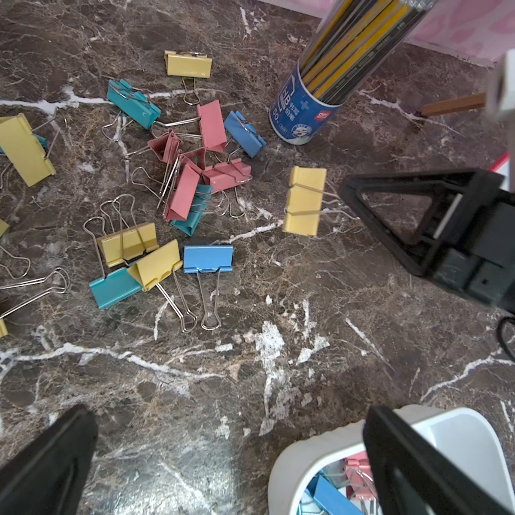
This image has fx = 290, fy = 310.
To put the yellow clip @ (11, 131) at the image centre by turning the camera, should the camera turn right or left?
Left.

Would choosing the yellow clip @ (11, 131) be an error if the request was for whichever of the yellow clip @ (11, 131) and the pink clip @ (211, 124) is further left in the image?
No.

